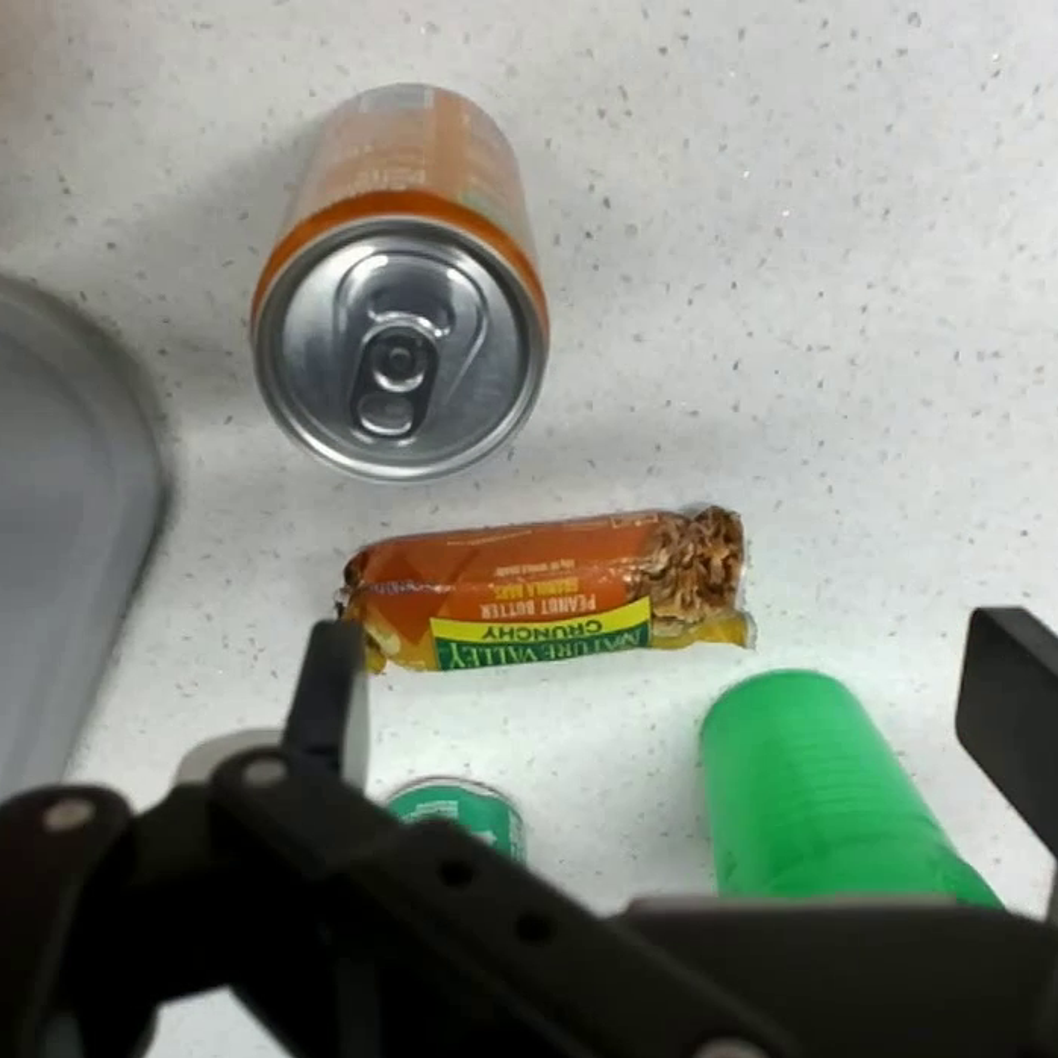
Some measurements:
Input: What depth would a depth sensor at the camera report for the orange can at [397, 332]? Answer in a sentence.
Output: The camera is 20.1 cm from the orange can at [397, 332].
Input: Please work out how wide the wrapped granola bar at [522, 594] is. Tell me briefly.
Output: Something like 4.3 cm.
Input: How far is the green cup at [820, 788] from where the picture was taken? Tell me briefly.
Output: Around 32.7 cm.
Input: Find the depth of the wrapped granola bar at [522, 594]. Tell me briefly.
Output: Somewhere near 32.9 cm.
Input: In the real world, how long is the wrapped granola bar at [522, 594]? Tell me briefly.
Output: Roughly 12.2 cm.
